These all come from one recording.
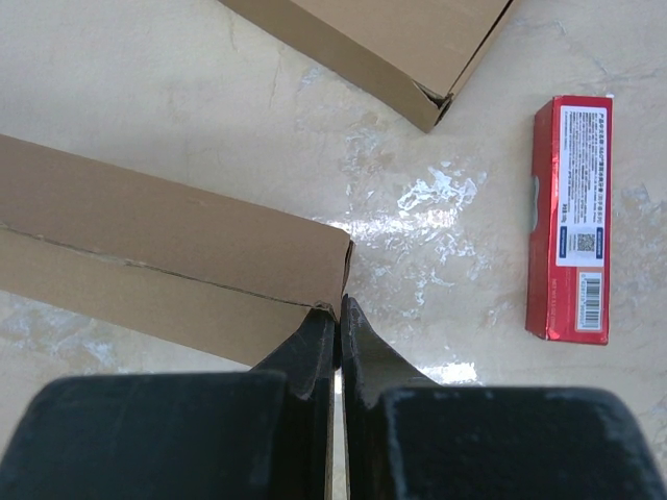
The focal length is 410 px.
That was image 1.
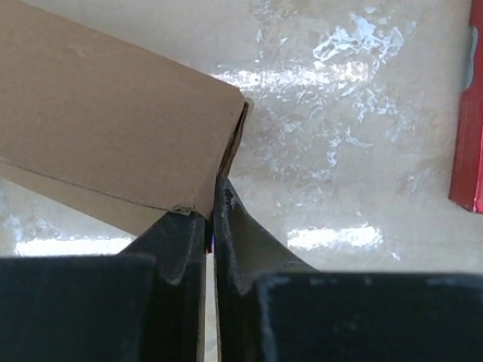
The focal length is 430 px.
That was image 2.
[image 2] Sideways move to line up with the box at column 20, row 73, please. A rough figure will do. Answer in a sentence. The TCP must translate sideways to align with the box at column 20, row 73, by 6 cm left.
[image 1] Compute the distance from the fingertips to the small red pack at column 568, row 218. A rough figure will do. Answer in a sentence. The separation between the fingertips and the small red pack at column 568, row 218 measures 24 cm.
